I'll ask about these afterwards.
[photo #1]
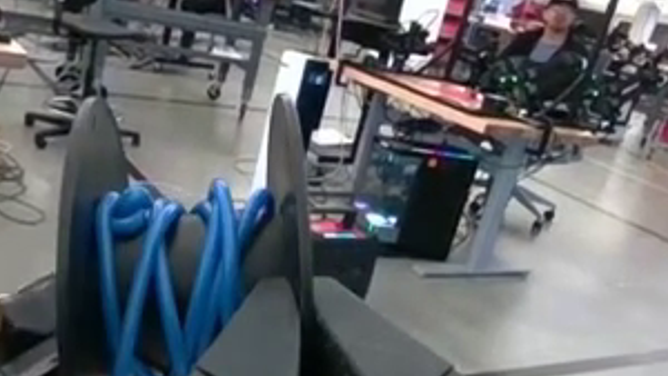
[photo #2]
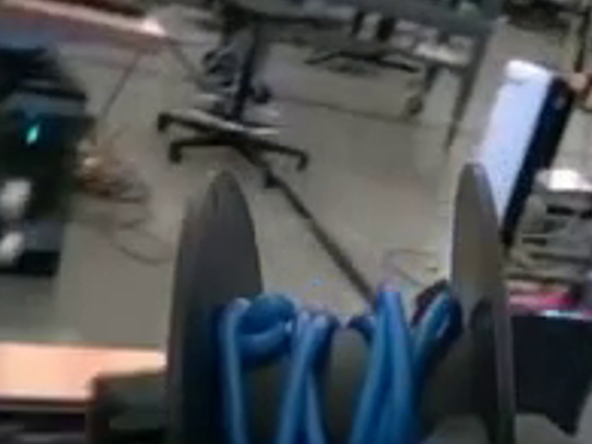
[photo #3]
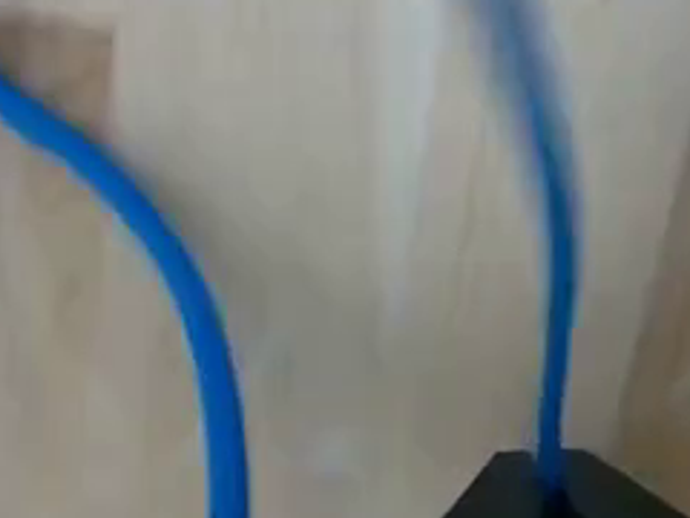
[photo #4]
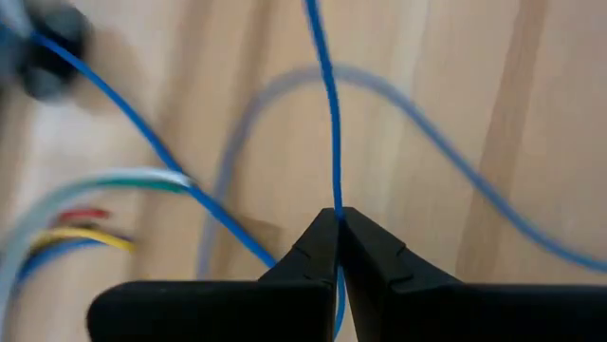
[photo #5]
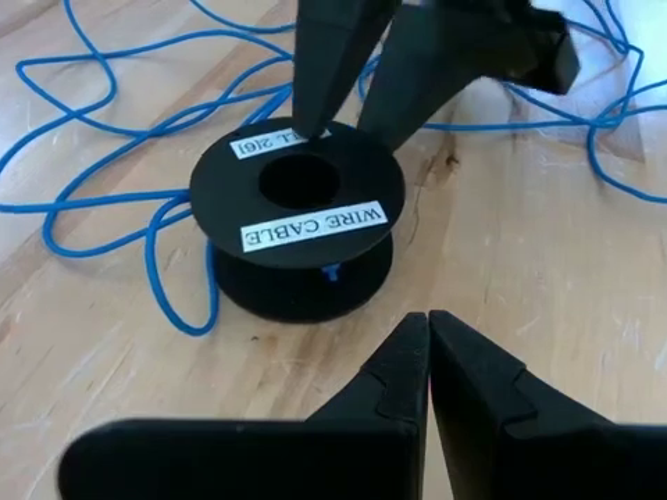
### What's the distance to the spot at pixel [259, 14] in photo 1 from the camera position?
4.84 meters

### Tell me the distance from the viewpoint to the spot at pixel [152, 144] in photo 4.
0.17 meters

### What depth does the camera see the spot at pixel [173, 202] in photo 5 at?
0.18 meters

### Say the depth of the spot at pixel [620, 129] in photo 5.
0.22 meters

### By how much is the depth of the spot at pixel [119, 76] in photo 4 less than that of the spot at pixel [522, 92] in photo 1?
3.22 meters

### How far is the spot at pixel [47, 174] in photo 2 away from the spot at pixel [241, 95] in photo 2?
1.59 meters

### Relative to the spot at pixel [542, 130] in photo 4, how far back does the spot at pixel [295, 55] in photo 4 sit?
0.03 meters

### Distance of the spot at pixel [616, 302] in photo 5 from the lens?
0.16 meters

